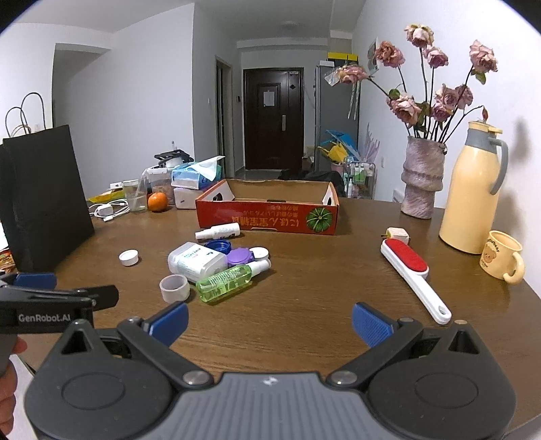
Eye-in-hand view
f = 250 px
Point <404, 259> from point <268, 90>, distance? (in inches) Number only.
192.2
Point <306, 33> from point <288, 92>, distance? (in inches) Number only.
51.0
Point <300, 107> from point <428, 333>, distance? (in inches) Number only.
198.5
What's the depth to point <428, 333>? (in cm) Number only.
7.6
